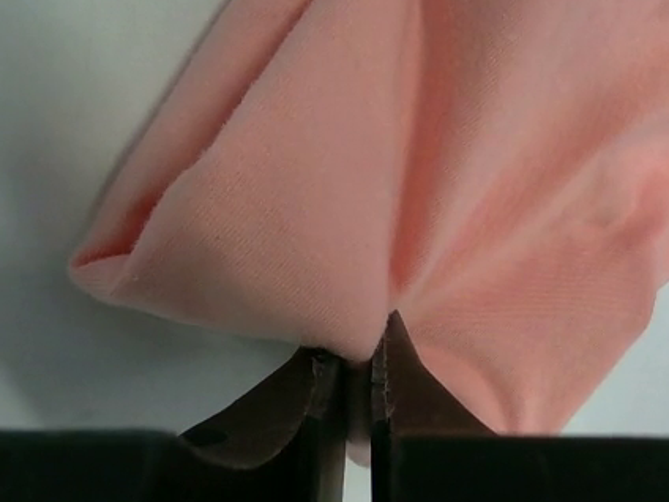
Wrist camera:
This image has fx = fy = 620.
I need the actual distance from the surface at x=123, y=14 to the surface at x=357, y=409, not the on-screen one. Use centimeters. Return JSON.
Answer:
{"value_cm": 8}
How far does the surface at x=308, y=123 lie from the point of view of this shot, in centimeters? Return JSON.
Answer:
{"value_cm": 11}
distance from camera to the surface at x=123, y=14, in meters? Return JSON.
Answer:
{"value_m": 0.10}
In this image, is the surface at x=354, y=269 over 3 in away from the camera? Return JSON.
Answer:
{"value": true}
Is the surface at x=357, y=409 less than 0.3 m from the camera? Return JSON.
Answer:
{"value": true}
